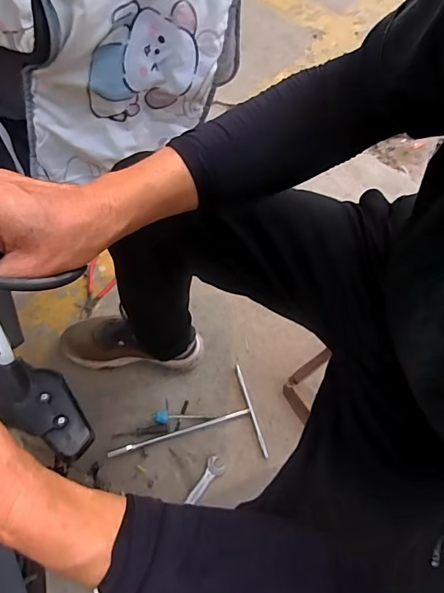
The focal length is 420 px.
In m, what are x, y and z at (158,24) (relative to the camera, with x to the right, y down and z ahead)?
(-0.085, -0.360, 0.554)

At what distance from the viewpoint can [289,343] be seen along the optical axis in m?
0.92

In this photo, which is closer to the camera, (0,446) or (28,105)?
(0,446)

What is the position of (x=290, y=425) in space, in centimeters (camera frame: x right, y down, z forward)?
(13.9, 26.1, 84.7)

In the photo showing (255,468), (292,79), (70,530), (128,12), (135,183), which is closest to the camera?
(70,530)

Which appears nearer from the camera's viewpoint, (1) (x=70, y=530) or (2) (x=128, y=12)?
(1) (x=70, y=530)

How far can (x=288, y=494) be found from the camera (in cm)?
39.9

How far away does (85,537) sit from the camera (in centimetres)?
23.9

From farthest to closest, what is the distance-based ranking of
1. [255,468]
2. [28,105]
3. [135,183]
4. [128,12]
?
1. [255,468]
2. [28,105]
3. [128,12]
4. [135,183]

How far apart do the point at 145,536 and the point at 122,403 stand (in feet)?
1.95

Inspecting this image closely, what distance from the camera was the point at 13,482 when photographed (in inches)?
9.43

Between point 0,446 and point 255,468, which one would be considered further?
point 255,468

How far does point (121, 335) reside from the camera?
2.623 feet

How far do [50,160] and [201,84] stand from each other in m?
0.29

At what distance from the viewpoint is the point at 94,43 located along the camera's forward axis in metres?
0.54

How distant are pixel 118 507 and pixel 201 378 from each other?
24.00 inches

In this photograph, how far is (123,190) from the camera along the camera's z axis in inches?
12.36

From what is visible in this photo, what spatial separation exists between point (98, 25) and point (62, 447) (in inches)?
20.92

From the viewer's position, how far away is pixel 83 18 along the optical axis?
0.50 metres

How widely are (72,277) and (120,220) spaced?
54mm

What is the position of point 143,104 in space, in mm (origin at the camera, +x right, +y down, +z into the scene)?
(-125, -304, 662)

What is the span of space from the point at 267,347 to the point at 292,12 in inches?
49.01

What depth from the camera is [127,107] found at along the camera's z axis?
2.165ft
